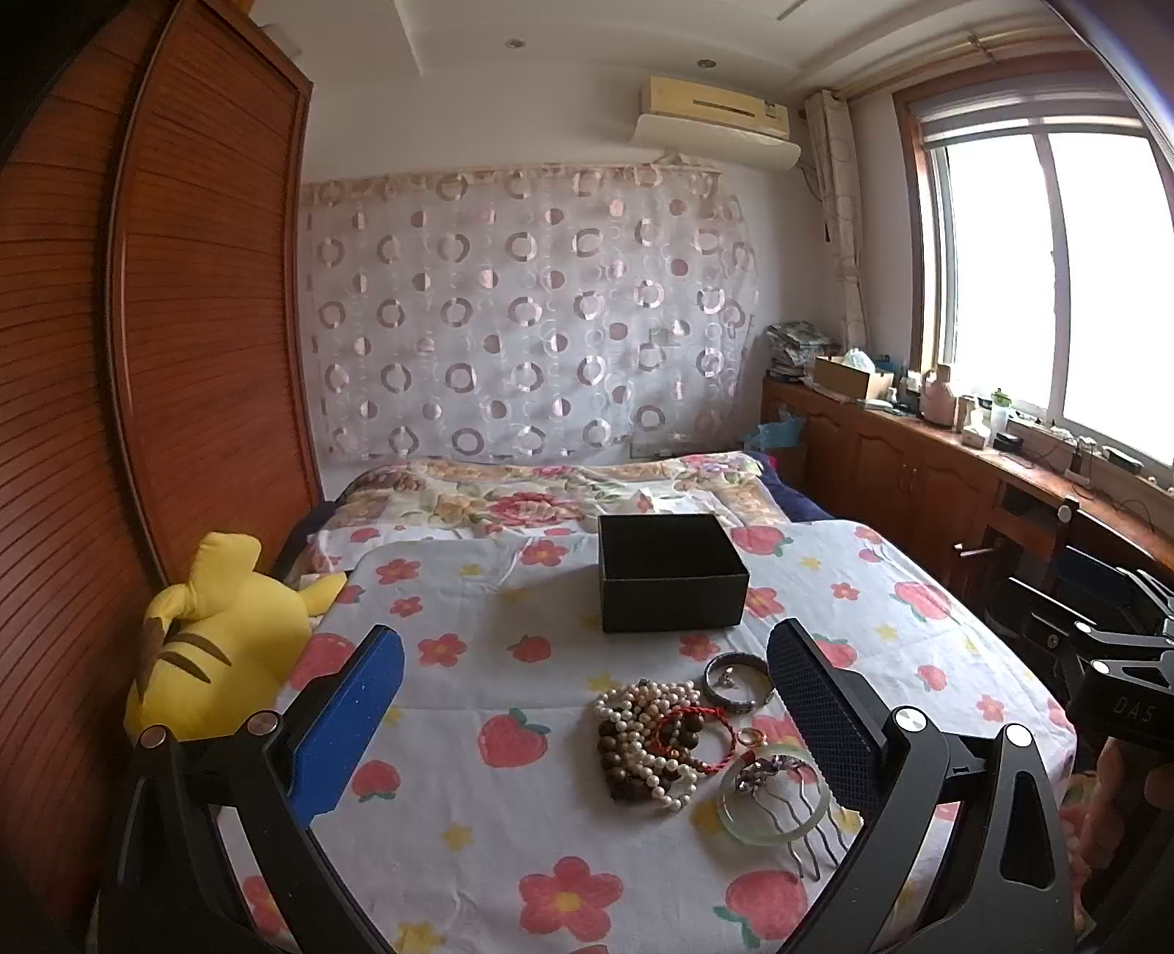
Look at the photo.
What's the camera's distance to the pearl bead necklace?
28.0 cm
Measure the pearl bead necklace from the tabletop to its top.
2.4 cm
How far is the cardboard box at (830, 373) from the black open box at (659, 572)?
176.3 cm
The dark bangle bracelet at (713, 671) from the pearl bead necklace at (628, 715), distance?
9.3 cm
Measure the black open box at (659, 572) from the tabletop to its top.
5.9 cm
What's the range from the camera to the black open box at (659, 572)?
49.1 cm
